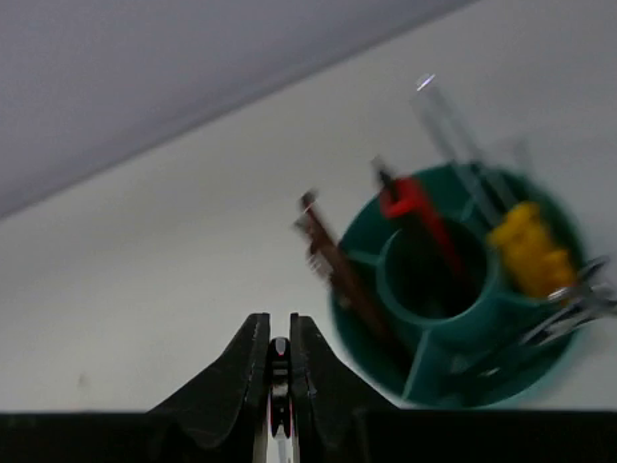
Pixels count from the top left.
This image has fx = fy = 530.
In this image, the spot at column 15, row 264 is behind the spot at column 412, row 16 by roughly 16.0cm.
The range from the camera to the spot at column 132, row 78 is 54.7cm.
In camera coordinates, the spot at column 131, row 279 has a depth of 55.6cm.
From the viewpoint of this photo, the spot at column 43, row 138 is 61.6cm away.
Out of the spot at column 452, row 106 and the spot at column 381, row 356, the one further from the camera is the spot at column 452, row 106.
